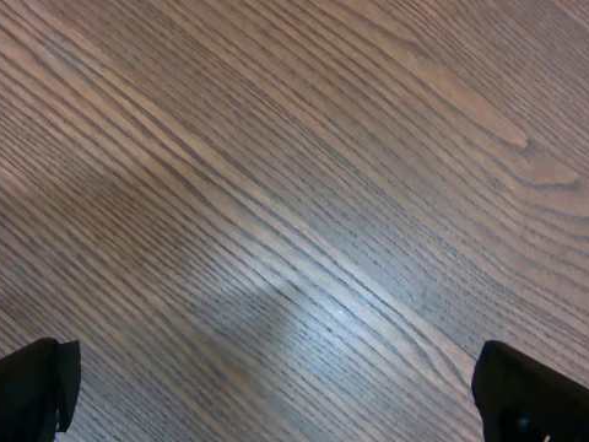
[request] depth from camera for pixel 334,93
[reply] 210 millimeters
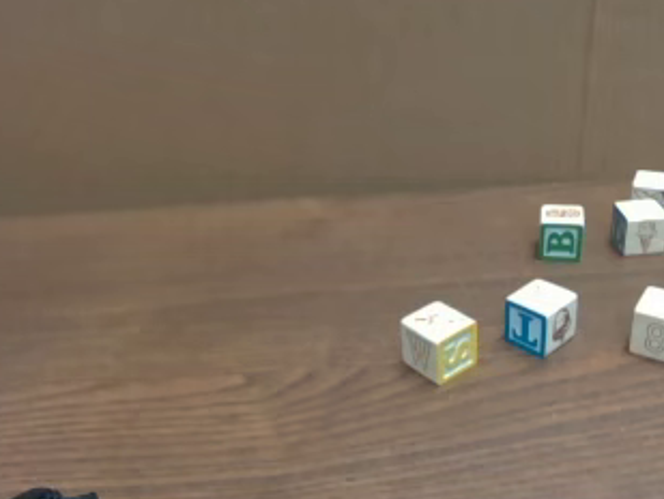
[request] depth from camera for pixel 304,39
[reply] 587 millimeters
